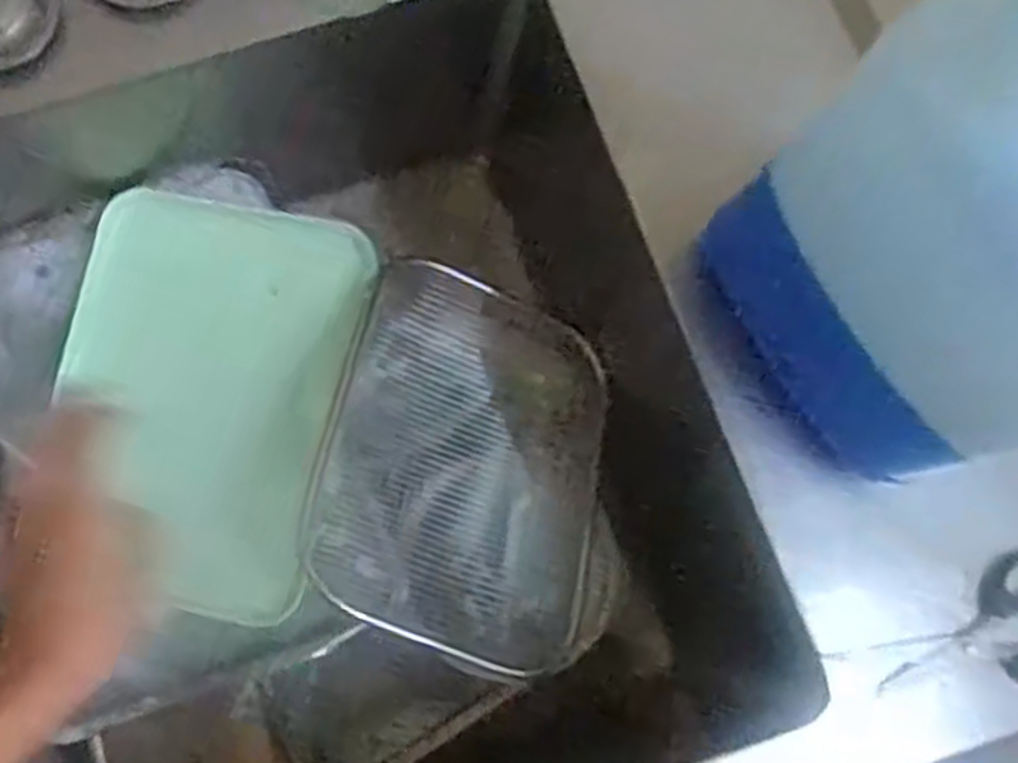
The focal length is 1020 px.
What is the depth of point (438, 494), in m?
0.740
